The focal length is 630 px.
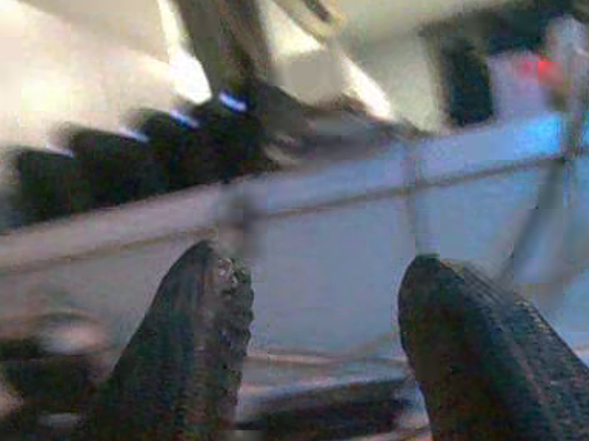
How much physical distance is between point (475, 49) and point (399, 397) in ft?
1.061

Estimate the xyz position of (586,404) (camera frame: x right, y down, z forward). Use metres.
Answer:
(0.030, 0.019, 0.064)

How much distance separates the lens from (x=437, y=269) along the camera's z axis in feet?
0.310

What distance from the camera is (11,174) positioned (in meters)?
0.756

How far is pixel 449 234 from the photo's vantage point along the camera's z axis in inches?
20.74

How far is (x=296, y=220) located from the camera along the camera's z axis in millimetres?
569

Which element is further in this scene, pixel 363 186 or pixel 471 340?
pixel 363 186

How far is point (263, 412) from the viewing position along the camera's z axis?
0.557 meters

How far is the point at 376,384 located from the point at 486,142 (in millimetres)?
228

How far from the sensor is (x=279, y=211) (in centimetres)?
56.9

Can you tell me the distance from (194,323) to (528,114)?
1.677 ft

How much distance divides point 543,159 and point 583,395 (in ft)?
1.509

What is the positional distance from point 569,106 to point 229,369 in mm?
477

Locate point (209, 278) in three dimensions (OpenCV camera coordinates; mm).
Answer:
(-12, 8, 86)

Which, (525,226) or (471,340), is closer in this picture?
(471,340)

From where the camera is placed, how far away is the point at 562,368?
6.8 cm

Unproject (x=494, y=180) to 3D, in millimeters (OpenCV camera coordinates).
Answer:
(161, -32, 507)

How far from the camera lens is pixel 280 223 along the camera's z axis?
0.575m

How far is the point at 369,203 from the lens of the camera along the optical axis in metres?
0.545

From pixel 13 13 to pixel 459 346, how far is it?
98.7 cm

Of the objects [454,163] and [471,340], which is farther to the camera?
[454,163]
